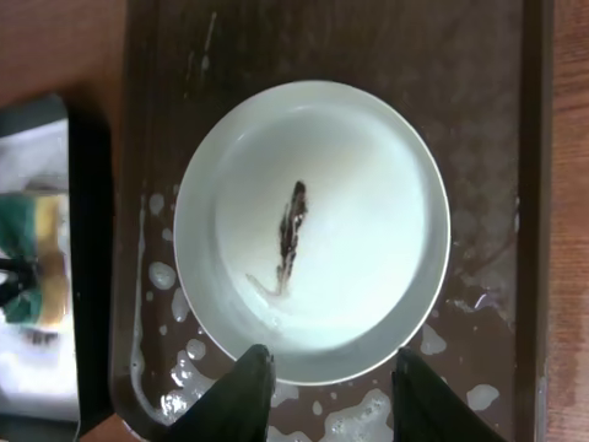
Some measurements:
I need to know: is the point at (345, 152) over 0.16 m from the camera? Yes.
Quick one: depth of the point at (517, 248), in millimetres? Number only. 213
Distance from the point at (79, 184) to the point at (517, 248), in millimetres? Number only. 316
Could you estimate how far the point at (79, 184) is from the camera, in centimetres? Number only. 32.5
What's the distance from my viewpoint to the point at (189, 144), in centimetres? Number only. 31.8
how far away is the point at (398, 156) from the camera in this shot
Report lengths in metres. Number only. 0.243
